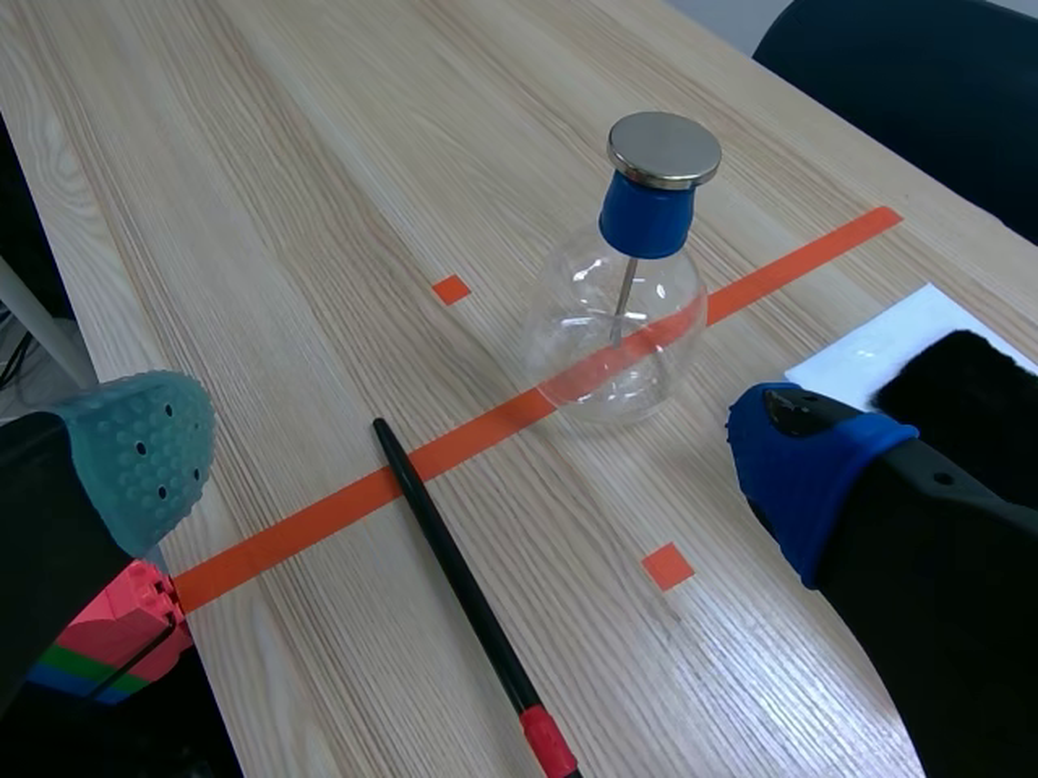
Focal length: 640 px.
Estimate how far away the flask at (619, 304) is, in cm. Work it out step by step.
Actual size ≈ 16.1 cm
Opposite edges: (577, 416), (690, 121)
Apparent size = sqrt((690 - 577)^2 + (416 - 121)^2) = 316 px
Distance from the camera = focal length * actual size / apparent size = 640 * 16.1 / 316 = 32.6 cm
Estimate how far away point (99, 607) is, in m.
0.276
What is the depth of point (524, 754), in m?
0.271
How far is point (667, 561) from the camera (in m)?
0.322
